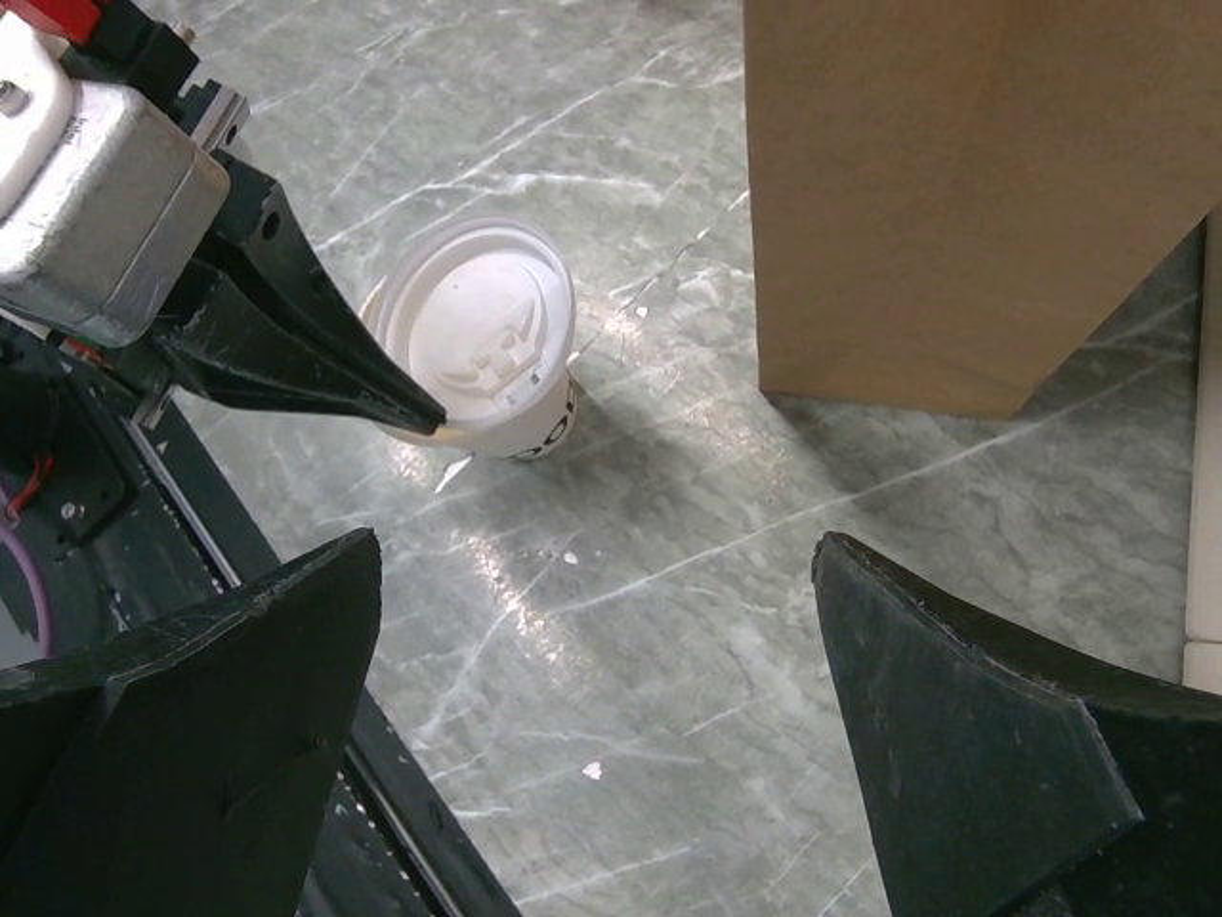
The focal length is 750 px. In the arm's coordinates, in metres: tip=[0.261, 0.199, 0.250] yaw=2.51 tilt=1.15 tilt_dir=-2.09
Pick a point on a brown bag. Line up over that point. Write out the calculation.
Brown bag: pixel (972, 172)
Where the gripper would land: (741, 612)
Error right in the image ≈ 0.085 m
Error up in the image ≈ 0.097 m
Image right, in the arm's axes = (cos(yaw), sin(yaw)) = (cos(2.51), sin(2.51)) = (-0.807, 0.590)
Image up, in the arm's axes = (-sin(yaw), cos(yaw)) = (-0.590, -0.807)
Move = error right × image right + error up × image up = 0.085 × (-0.807, 0.590) + 0.097 × (-0.590, -0.807) = (-0.126, -0.028) m
New position = tip + move = (0.261, 0.199) + (-0.126, -0.028) = (0.135, 0.171) m
Distance to move = √((-0.126)² + (-0.028)²) = 0.129 m
Lined up to begin with (within 0.02 m)? 0.129 ≥ 0.02, so no
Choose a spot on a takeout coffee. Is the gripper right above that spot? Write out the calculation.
Takeout coffee: pixel (476, 354)
Where the gripper would land: (741, 612)
Error right in the image ≈ -0.091 m
Error up in the image ≈ 0.099 m
Image right, in the arm's axes = (cos(yaw), sin(yaw)) = (cos(2.51), sin(2.51)) = (-0.807, 0.590)
Image up, in the arm's axes = (-sin(yaw), cos(yaw)) = (-0.590, -0.807)
Move = error right × image right + error up × image up = -0.091 × (-0.807, 0.590) + 0.099 × (-0.590, -0.807) = (0.015, -0.134) m
New position = tip + move = (0.261, 0.199) + (0.015, -0.134) = (0.276, 0.065) m
Distance to move = √(0.015² + (-0.134)²) = 0.135 m
Lined up (within 0.02 m)? 0.135 ≥ 0.02, so no
